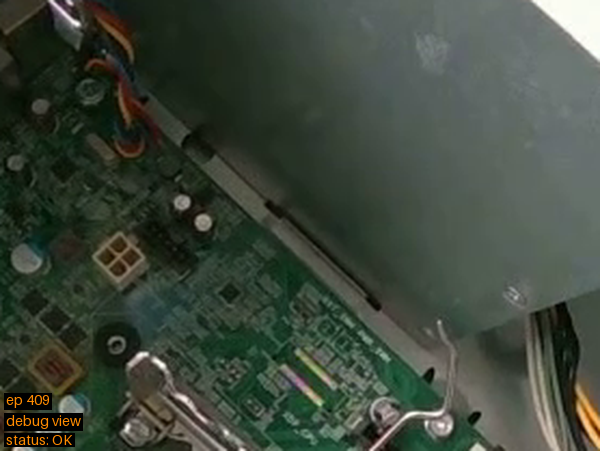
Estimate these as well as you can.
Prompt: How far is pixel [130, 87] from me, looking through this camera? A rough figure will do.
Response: 23 centimetres

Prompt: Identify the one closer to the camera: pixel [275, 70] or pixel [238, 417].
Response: pixel [275, 70]

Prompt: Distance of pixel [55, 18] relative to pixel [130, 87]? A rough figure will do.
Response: 3 centimetres

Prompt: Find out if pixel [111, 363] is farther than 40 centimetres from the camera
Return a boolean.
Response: false

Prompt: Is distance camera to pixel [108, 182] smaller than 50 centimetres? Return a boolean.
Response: true

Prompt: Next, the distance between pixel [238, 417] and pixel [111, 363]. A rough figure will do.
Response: 4 centimetres

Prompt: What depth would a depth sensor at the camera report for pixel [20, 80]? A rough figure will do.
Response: 22 centimetres

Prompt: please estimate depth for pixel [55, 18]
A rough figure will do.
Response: 24 centimetres

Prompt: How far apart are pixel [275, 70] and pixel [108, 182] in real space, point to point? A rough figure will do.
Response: 8 centimetres

